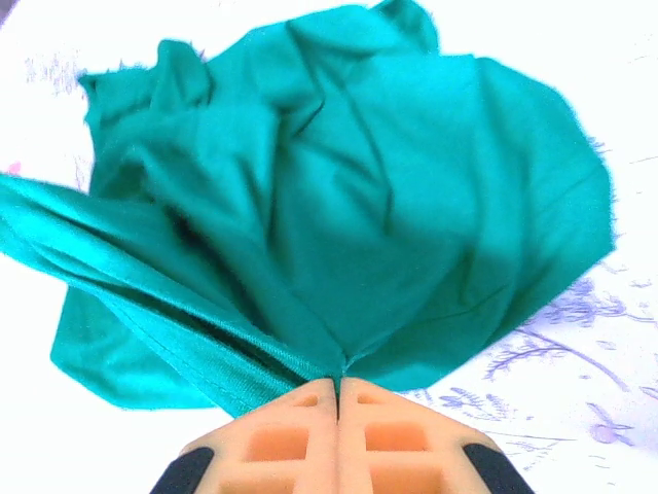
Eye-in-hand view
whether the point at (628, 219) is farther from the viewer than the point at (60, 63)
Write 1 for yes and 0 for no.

0

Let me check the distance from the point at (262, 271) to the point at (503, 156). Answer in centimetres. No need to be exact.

Approximately 15 cm

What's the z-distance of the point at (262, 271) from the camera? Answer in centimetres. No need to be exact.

Approximately 22 cm

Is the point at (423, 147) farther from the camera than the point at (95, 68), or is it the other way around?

The point at (95, 68)

